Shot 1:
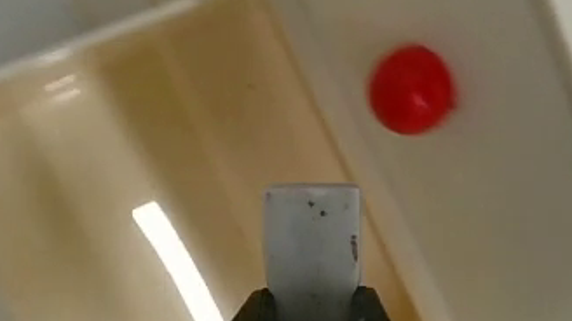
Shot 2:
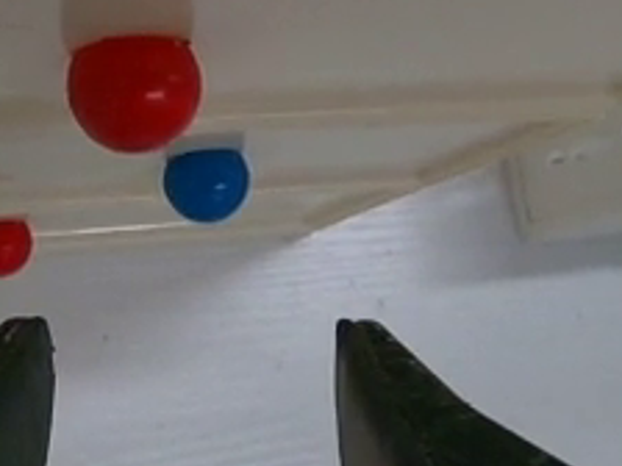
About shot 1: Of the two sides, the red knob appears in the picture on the right.
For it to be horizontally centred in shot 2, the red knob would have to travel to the right.
